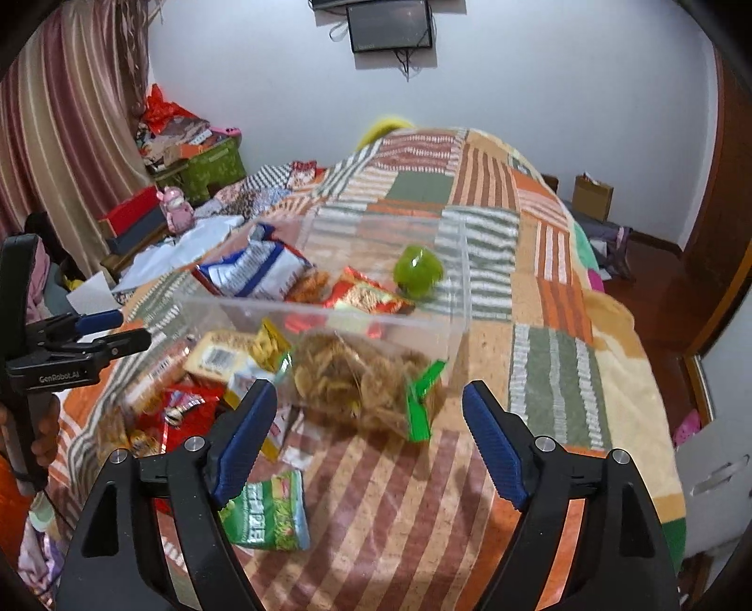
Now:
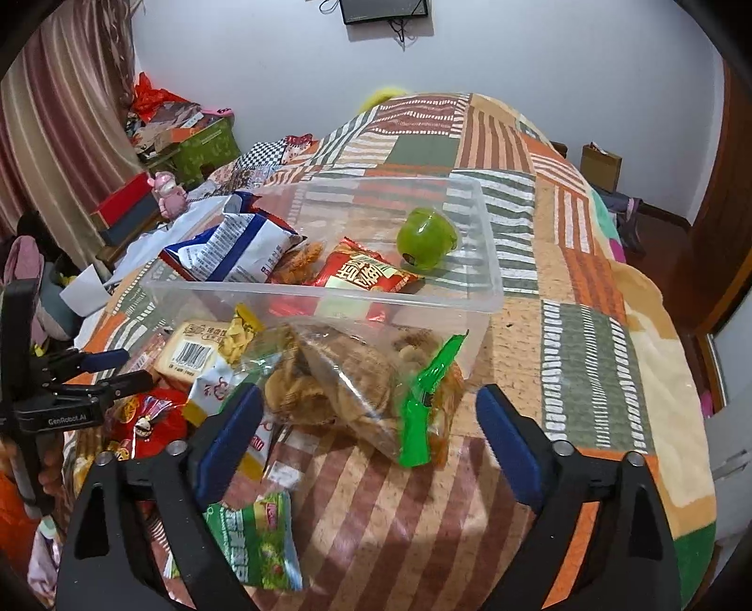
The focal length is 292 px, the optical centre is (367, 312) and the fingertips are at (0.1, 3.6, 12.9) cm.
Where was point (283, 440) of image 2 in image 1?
[296, 429]
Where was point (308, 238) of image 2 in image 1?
[317, 265]
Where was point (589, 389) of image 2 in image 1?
[551, 397]
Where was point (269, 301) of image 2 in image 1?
[286, 318]
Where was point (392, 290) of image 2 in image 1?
[388, 313]
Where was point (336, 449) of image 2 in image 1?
[339, 437]
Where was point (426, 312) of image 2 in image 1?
[415, 332]
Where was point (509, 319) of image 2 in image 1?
[484, 339]
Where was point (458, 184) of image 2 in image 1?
[449, 221]
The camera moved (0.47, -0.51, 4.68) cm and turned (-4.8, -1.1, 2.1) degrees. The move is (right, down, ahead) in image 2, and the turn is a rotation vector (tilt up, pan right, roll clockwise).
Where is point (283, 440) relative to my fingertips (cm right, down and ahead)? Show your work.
In image 1: (296, 429)
Lens distortion: large, but it has little effect on this depth
Corrected for the turn = (296, 429) rotated by (4.8, 1.1, -2.1) degrees = (308, 403)
Shift in y = 403 - 440 = -37 px
Pixels from centre = 403 - 312 = 91 px
Depth = (focal length * move down - pixels from centre * move ahead) / shift = (292 * (-0.51) - 91 * 4.68) / (-37) = (-148.92 - 425.88) / (-37) = -574.8 / (-37) = 15.5 cm
Right of the camera ≈ -5.0 cm
Down from the camera ≈ 7.6 cm
Offset = (right, down, depth) - fingertips = (-5.0, 7.6, 15.5) - (0.1, 3.6, 12.9) = (-5.1, 4.0, 2.6) cm
Between the fingers? no
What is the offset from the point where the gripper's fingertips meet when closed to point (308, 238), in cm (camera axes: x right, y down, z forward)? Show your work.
In image 1: (317, 265)
Lens distortion: too large to triangulate
Estimated depth ≈ 32.5 cm
Right of the camera ≈ -6.9 cm
Down from the camera ≈ -8.6 cm
Offset = (right, down, depth) - fingertips = (-6.9, -8.6, 32.5) - (0.1, 3.6, 12.9) = (-7.0, -12.2, 19.6) cm
Between the fingers? no
